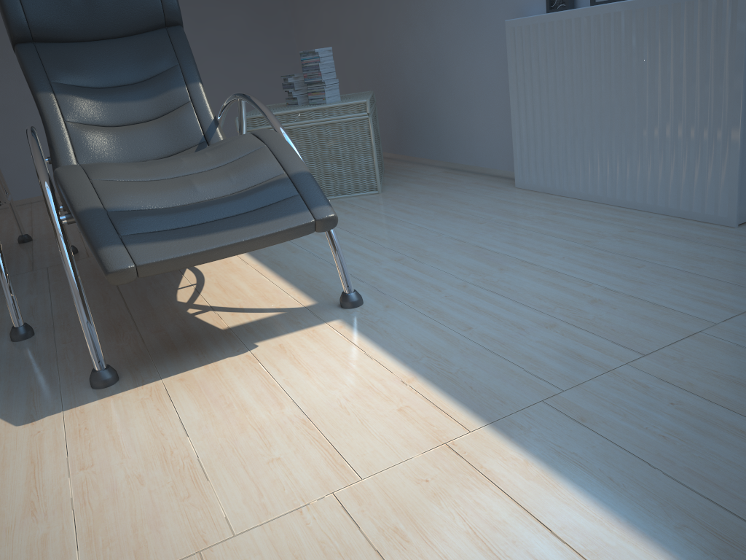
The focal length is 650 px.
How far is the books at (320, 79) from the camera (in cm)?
363.9
